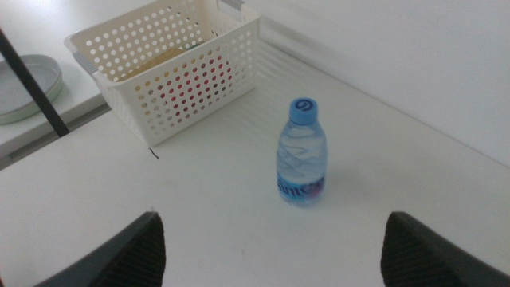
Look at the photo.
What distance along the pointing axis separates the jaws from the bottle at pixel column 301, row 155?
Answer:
29 cm
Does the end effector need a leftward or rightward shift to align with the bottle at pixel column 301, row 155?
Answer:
right
